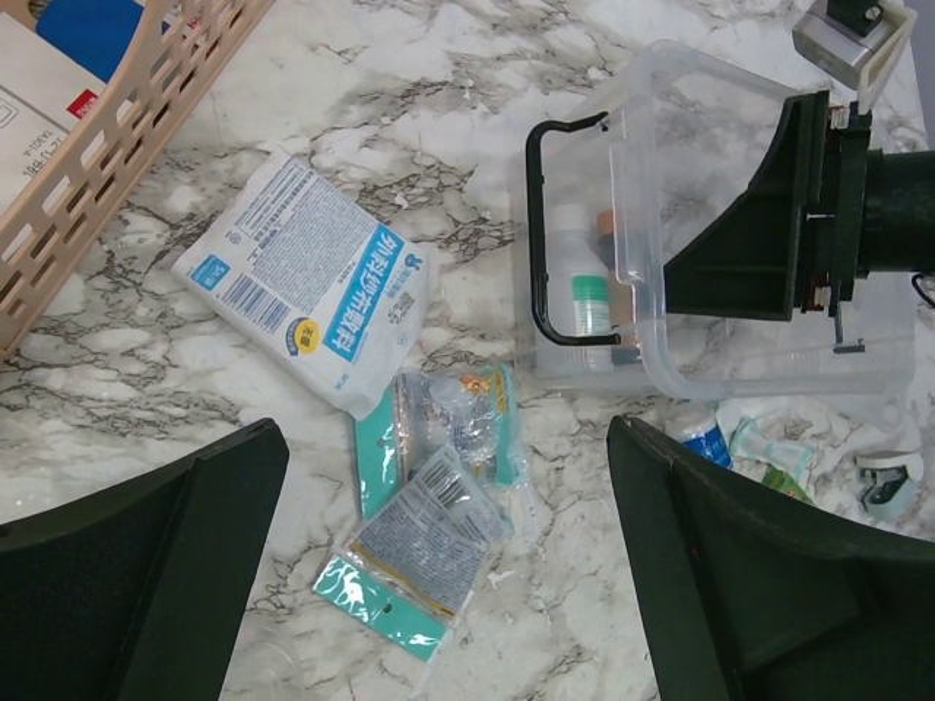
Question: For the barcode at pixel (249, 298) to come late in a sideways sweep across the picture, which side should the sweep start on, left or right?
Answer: right

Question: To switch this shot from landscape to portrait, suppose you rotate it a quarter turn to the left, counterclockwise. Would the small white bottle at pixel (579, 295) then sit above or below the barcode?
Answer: above

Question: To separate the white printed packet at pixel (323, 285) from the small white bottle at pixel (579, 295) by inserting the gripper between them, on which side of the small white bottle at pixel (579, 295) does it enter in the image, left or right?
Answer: left

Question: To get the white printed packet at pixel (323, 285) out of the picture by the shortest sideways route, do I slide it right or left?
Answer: left

